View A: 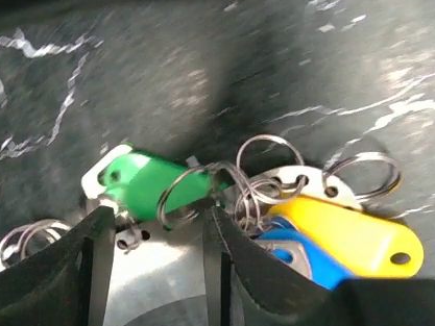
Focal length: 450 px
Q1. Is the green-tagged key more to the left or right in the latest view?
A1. Left

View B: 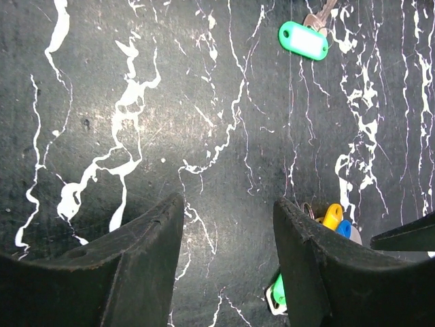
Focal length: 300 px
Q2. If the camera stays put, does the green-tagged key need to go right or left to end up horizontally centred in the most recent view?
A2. Left

